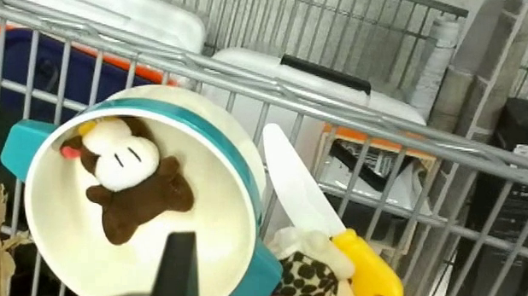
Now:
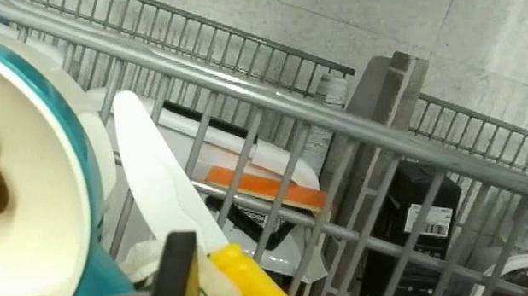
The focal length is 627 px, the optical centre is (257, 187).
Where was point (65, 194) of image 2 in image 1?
[231, 197]
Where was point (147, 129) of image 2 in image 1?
[287, 152]
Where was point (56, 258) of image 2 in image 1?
[226, 238]
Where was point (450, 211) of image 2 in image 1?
out of view
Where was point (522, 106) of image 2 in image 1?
out of view
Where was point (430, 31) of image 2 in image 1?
out of view
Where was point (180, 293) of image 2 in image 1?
on the gripper
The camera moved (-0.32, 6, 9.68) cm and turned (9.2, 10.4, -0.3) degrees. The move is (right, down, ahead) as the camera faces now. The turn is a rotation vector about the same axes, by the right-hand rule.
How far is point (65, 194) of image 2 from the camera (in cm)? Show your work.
Match in image 1: (231, 197)
Lens distortion: small
Without the rotation = (231, 197) rotated by (-9.2, -10.4, 0.3) degrees = (113, 300)
Disparity in y = 300 - 194 = 106 px
Pixels from centre = 300 - 187 = 113 px
Depth = (focal length · move down - pixels from centre · move ahead) / disparity = (627 · 6 - 113 · 9.68) / 106 = (3762 - 1093.84) / 106 = 2668.16 / 106 = 25.2 cm
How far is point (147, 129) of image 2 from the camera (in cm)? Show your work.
Match in image 1: (287, 152)
Lens distortion: small
Without the rotation = (287, 152) rotated by (-9.2, -10.4, 0.3) degrees = (172, 253)
Disparity in y = 253 - 129 = 124 px
Pixels from centre = 253 - 187 = 66 px
Depth = (focal length · move down - pixels from centre · move ahead) / disparity = (627 · 6 - 66 · 9.68) / 124 = (3762 - 638.88) / 124 = 3123.12 / 124 = 25.2 cm
